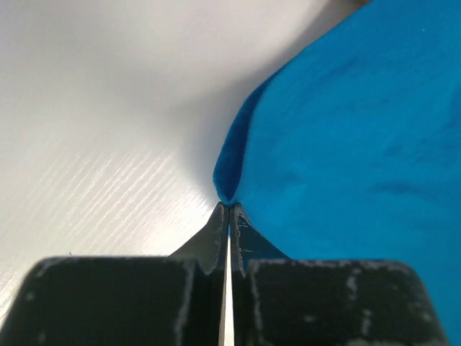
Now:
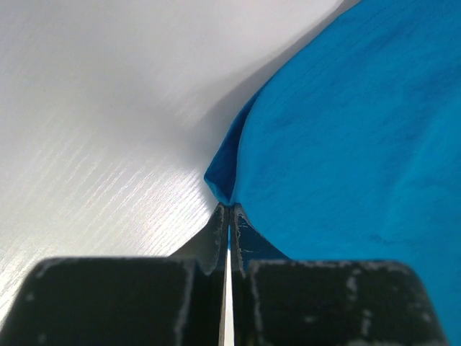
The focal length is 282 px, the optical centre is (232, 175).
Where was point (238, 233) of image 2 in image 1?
on the gripper
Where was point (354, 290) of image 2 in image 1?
on the gripper
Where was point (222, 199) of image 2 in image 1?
moved
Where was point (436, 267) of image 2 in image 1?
hidden
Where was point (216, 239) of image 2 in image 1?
on the gripper
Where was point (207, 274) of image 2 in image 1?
on the gripper
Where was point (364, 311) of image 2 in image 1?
on the gripper
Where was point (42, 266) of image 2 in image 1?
on the gripper
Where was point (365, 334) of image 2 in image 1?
on the gripper
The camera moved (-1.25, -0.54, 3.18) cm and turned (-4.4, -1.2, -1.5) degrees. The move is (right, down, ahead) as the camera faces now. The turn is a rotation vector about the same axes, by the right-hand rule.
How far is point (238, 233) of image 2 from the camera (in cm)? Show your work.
Same point in image 1: it moves with the camera, so can't triangulate
Depth ≈ 9.9 cm
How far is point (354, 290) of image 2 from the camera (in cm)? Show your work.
Same point in image 1: it moves with the camera, so can't triangulate
Depth ≈ 3.2 cm
